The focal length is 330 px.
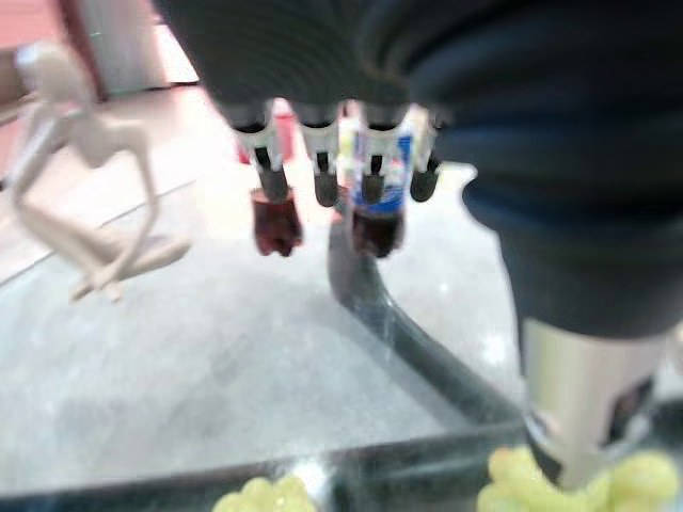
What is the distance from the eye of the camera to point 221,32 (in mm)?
66

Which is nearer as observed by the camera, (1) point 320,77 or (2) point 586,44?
(2) point 586,44

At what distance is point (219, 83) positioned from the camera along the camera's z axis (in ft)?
0.263

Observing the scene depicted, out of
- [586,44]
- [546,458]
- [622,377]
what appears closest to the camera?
[586,44]

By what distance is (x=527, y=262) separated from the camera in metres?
0.053

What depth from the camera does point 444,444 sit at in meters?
0.212

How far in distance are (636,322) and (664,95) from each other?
0.029m

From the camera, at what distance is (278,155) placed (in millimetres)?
153

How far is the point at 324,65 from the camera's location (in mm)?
69

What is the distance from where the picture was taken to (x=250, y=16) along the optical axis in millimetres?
63

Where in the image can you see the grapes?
[512,493]

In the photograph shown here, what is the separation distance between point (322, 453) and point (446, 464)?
76 millimetres

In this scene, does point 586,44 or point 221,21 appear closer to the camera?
point 586,44

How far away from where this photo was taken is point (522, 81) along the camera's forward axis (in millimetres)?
41

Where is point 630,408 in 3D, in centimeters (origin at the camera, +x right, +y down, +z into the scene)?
(5.8, 2.7, 6.9)

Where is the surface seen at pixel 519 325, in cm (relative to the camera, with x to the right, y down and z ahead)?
(3.3, 1.0, 6.5)

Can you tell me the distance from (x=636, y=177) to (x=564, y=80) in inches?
0.55

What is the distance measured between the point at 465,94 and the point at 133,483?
266 mm
